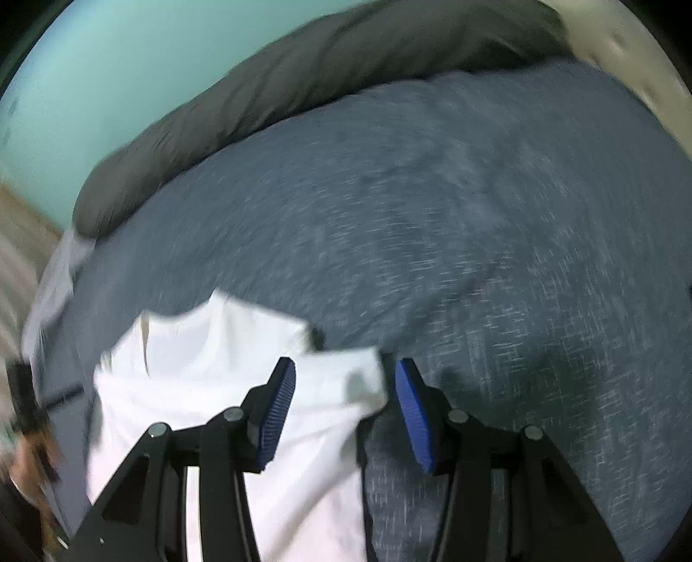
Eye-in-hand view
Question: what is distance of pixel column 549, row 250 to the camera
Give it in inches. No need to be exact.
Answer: Around 7 in

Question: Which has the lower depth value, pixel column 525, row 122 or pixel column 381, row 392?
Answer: Pixel column 381, row 392

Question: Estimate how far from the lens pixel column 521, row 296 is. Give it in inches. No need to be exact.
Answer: Around 7 in

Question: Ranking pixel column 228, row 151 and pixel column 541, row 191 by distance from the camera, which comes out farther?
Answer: Pixel column 228, row 151

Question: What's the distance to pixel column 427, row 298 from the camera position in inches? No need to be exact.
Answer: Around 8 in

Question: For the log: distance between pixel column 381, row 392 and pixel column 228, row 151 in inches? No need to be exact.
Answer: Around 26 in

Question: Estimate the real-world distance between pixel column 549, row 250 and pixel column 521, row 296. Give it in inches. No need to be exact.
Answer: Around 2 in

